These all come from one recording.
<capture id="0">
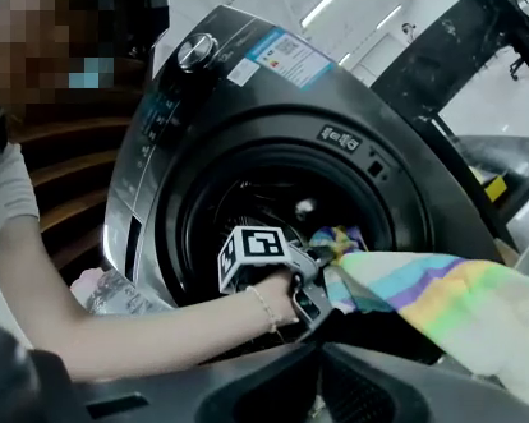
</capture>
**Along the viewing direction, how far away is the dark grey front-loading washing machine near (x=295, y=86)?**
It's roughly 9.7 inches from the lens.

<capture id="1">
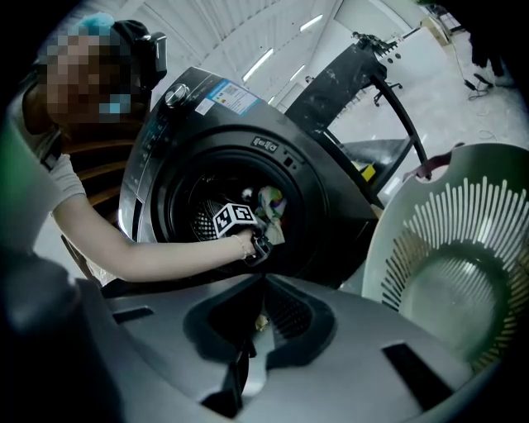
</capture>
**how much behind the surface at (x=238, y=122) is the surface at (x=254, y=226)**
It's 3.3 inches deeper.

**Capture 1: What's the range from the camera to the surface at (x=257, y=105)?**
8.9 inches from the camera.

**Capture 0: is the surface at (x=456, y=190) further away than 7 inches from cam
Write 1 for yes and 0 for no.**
1

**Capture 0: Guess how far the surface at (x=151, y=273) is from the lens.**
Around 14.9 inches.

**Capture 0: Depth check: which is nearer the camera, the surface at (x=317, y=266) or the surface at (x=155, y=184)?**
Should be the surface at (x=317, y=266).

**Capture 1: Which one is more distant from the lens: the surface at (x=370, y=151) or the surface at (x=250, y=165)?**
That would be the surface at (x=370, y=151).

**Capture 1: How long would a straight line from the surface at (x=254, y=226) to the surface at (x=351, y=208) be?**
Approximately 11.0 inches.

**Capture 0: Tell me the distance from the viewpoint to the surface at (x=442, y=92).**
Close to 10.9 inches.

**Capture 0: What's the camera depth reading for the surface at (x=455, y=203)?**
It's roughly 8.4 inches from the lens.

